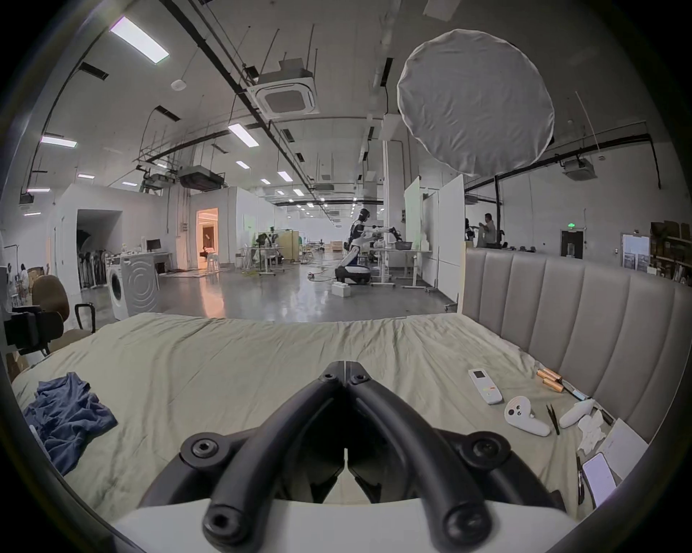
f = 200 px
Relative to pixel <487, 306>, pixel <327, 187> is further back by 6.37 metres.
From the camera's viewpoint, the closer of pixel <195, 348> and pixel <279, 127> is pixel <195, 348>.
Pixel <404, 178> sits deeper in the scene than pixel <224, 293>, by 2.05 metres.
Pixel <173, 214> is at a depth of 5.22 metres.
